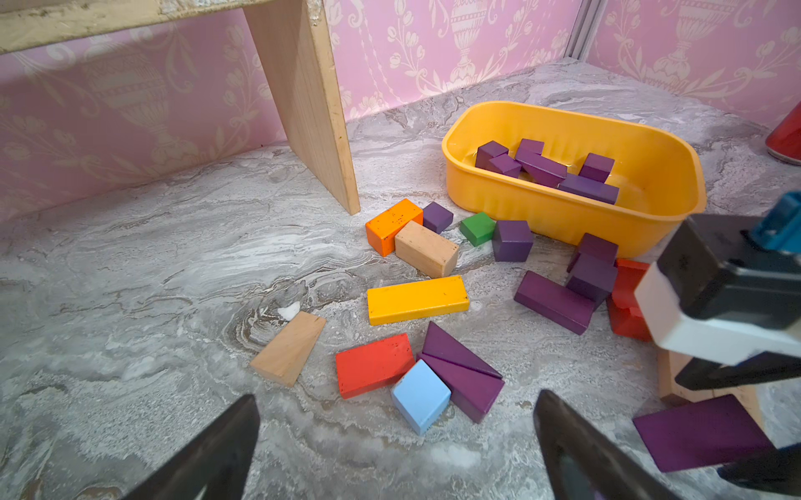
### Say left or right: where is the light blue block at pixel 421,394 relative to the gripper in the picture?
Right

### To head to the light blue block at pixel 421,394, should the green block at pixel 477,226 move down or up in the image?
Down

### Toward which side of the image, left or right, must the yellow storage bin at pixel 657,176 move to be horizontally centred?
Left

